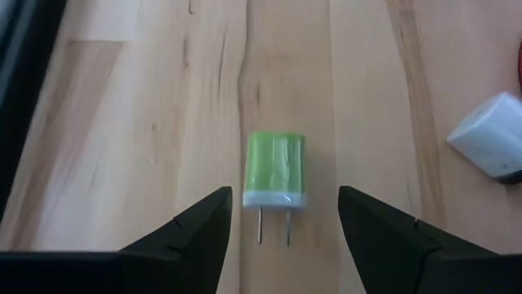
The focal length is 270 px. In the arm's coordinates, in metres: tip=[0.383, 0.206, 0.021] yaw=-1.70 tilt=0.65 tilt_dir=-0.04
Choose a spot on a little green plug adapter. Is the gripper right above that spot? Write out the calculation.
Little green plug adapter: at (277, 171)
Where the gripper would land: (287, 195)
Error right in the picture: about -0.004 m
Error up in the picture: about 0.011 m
Picture right, in the arm's axes = (cos(yaw), sin(yaw)) = (cos(-1.70), sin(-1.70)) = (-0.129, -0.992)
Picture up, in the arm's axes = (-sin(yaw), cos(yaw)) = (0.992, -0.129)
Move = error right * picture right + error up * picture up = -0.004 * (-0.129, -0.992) + 0.011 * (0.992, -0.129) = (0.011, 0.003) m
Target = tip + move = (0.383, 0.206) + (0.011, 0.003) = (0.394, 0.209) m
Length of the move = sqrt(0.011^2 + 0.003^2) = 0.011 m
Lined up (within 0.02 m)? 0.011 < 0.02, so yes
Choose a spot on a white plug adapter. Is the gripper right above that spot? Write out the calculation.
White plug adapter: at (491, 135)
Where the gripper would land: (287, 195)
Error right in the picture: about 0.092 m
Error up in the picture: about 0.025 m
Picture right, in the arm's axes = (cos(yaw), sin(yaw)) = (cos(-1.70), sin(-1.70)) = (-0.129, -0.992)
Picture up, in the arm's axes = (-sin(yaw), cos(yaw)) = (0.992, -0.129)
Move = error right * picture right + error up * picture up = 0.092 * (-0.129, -0.992) + 0.025 * (0.992, -0.129) = (0.013, -0.094) m
Target = tip + move = (0.383, 0.206) + (0.013, -0.094) = (0.396, 0.112) m
Length of the move = sqrt(0.013^2 + (-0.094)^2) = 0.095 m
Lined up (within 0.02 m)? 0.095 >= 0.02, so no
